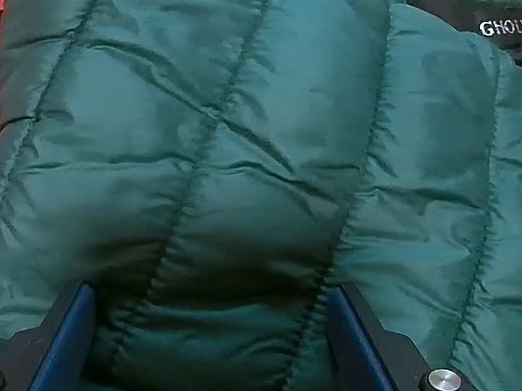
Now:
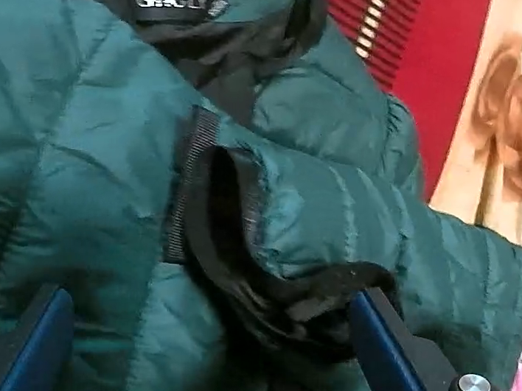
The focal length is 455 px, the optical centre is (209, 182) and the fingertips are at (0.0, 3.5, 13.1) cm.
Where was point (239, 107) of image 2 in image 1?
out of view
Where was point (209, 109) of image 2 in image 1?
out of view
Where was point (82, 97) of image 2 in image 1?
[502, 116]
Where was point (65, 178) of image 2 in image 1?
[512, 183]
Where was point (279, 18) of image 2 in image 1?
out of view
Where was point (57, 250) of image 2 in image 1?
out of view
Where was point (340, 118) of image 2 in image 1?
out of view
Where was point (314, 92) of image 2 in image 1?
out of view
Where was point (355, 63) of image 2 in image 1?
out of view
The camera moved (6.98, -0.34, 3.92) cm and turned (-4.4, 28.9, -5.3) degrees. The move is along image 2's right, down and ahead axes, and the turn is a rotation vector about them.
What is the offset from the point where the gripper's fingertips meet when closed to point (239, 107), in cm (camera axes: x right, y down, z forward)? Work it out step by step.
Match in image 1: out of view, so can't triangulate
Estimated depth ≈ 20.4 cm
Right of the camera = (x - centre x) * depth / focal length = (239 - 209) * 20.4 / 455 = 1.3 cm
Down from the camera = (y - centre y) * depth / focal length = (107 - 182) * 20.4 / 455 = -3.4 cm
From the fingertips = (right, down, depth) - fingertips = (1.3, -3.4, 20.4) - (0.0, 3.5, 13.1) = (1.3, -6.9, 7.3) cm
Would the fingertips close on that exact spot? no
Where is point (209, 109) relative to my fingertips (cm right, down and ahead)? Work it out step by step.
Match in image 1: out of view, so can't triangulate
Estimated depth ≈ 17.9 cm
Right of the camera = (x - centre x) * depth / focal length = (209 - 209) * 17.9 / 455 = 0.0 cm
Down from the camera = (y - centre y) * depth / focal length = (109 - 182) * 17.9 / 455 = -2.9 cm
From the fingertips = (right, down, depth) - fingertips = (0.0, -2.9, 17.9) - (0.0, 3.5, 13.1) = (0.0, -6.4, 4.8) cm
Would the fingertips close on that exact spot? no
